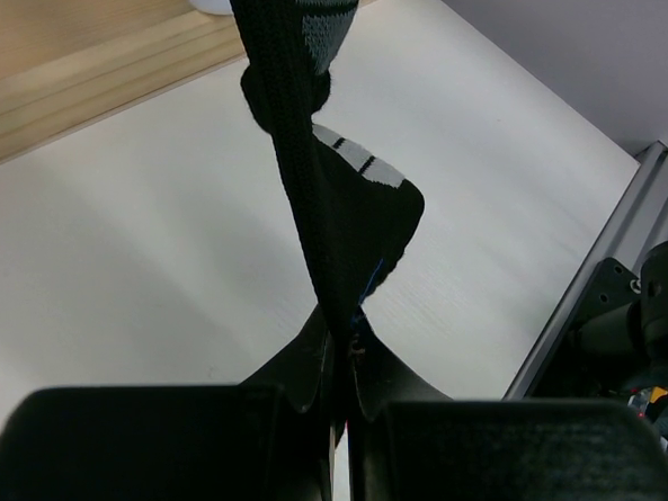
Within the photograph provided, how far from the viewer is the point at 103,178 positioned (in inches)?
12.69

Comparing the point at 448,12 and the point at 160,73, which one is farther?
the point at 448,12

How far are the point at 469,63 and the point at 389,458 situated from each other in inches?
20.99

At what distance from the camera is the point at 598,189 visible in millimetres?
461

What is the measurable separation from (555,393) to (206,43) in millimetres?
392

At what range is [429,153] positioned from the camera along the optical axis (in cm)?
41.8

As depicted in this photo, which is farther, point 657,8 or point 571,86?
point 571,86

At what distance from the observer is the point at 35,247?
0.29 metres

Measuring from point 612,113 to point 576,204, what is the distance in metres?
0.17

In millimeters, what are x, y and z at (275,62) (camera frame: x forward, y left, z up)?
(76, 10, 32)

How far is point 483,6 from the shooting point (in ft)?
1.75

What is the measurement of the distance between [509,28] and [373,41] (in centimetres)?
18.9

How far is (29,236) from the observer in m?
0.29

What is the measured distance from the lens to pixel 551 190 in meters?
0.44

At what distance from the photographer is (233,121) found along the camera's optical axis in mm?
374

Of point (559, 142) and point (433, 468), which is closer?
point (433, 468)

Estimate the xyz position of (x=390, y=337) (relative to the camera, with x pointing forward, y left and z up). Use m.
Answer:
(0.329, -0.042, -0.065)
